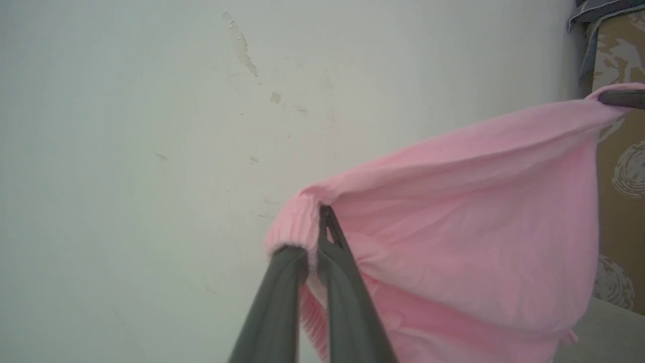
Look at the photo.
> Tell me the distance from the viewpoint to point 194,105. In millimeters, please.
367 mm
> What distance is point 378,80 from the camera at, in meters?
0.431 m
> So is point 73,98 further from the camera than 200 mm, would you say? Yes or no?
Yes
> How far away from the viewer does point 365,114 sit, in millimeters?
441 mm
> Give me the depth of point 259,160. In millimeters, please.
408 mm
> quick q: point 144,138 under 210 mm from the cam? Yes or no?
No
